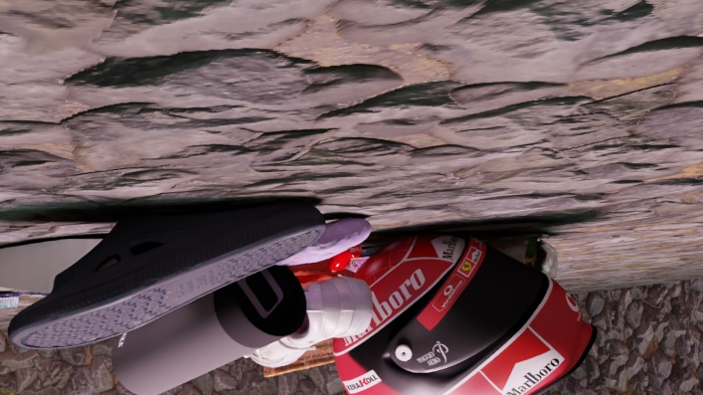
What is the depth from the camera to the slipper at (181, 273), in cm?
73.7
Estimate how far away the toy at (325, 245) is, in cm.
86.6
